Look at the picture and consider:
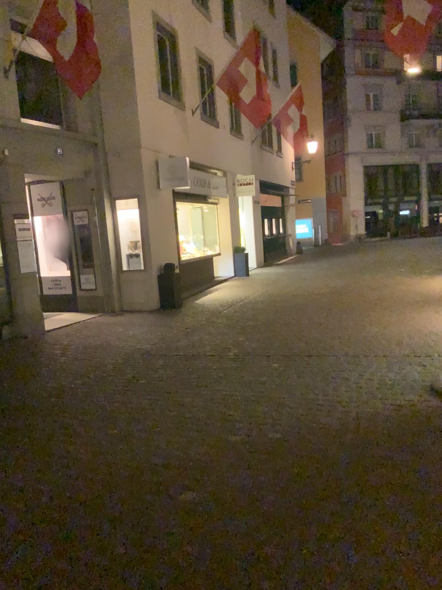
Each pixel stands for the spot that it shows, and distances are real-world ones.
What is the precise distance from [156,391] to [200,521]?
2.28m

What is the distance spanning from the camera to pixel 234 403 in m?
4.19

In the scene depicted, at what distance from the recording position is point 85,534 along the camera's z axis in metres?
2.56

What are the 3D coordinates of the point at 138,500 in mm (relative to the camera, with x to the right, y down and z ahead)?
(-473, 1221, 2822)

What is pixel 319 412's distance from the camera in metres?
3.74

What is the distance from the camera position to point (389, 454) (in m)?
2.97

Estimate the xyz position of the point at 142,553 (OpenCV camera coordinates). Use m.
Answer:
(-0.37, 1.27, 2.35)

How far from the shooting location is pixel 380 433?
3.26 m

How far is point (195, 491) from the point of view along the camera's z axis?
2842 millimetres

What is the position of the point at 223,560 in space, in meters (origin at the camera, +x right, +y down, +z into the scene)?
(0.01, 1.23, 2.22)

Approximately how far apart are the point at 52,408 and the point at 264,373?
207 cm

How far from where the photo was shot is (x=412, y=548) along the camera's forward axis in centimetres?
213

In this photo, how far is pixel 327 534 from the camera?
2.30 meters

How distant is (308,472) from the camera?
288 cm

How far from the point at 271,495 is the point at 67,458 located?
63.4 inches
